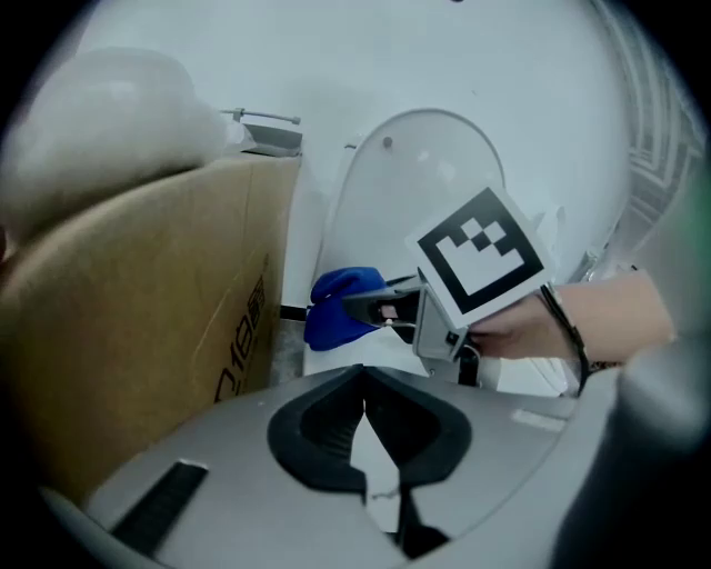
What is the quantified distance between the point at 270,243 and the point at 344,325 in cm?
23.9

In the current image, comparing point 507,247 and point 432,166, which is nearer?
point 507,247

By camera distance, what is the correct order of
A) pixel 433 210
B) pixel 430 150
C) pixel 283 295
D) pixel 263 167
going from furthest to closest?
pixel 283 295 > pixel 433 210 > pixel 430 150 > pixel 263 167

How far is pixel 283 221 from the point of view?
1.310 ft

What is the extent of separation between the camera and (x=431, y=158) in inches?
8.74

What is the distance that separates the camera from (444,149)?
0.704ft

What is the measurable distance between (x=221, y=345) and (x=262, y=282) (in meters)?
0.177

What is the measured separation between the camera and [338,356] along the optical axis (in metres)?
0.279

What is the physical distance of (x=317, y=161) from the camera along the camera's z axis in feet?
1.296

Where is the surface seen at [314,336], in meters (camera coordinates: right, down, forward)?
(-0.061, 0.078, 0.232)

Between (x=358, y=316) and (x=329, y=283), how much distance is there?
0.062 meters

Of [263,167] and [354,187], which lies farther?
[354,187]

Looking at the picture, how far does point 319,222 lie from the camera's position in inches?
19.88

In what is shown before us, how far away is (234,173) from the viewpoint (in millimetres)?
105

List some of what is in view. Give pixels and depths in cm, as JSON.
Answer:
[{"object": "cloth", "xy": [339, 307], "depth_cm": 20.7}]

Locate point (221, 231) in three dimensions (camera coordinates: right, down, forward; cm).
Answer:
(-11.6, -4.4, 11.8)

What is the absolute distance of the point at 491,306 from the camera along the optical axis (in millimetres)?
74

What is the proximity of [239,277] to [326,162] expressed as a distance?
389mm
